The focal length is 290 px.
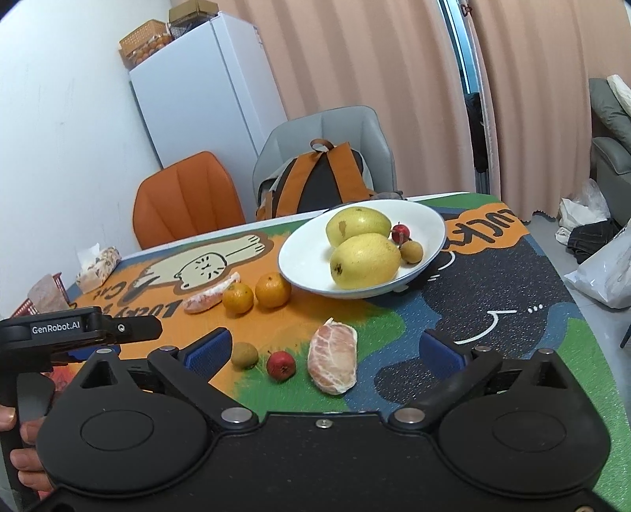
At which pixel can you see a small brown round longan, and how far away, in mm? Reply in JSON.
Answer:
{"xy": [243, 354], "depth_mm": 265}

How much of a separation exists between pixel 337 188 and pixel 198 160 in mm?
692

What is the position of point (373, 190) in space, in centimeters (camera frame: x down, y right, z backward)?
(-18.3, 12.9, -75.3)

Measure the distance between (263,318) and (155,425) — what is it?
28.9cm

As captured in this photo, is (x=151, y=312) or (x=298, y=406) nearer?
(x=298, y=406)

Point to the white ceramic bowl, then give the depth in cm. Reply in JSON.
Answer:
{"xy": [308, 244], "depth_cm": 40.0}

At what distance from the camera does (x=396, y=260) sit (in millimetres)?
288

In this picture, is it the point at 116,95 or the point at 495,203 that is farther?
the point at 116,95

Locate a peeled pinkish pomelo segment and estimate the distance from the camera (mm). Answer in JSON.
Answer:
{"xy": [333, 362], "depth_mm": 232}

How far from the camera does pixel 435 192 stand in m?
1.511

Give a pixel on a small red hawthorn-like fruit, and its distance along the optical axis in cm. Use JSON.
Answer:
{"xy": [281, 365], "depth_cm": 24.2}

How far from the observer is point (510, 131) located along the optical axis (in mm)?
1224

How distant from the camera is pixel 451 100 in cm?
123.1

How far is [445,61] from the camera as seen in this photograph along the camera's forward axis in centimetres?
112.2

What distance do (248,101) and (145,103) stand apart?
524mm

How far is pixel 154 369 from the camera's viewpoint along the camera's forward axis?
2.92 inches

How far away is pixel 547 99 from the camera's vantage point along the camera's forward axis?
106.6 cm

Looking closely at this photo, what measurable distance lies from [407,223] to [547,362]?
0.324m

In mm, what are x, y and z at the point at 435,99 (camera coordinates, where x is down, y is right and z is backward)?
(-815, 563, -1253)

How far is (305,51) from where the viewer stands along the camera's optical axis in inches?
48.21

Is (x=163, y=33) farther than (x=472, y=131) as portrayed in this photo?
No
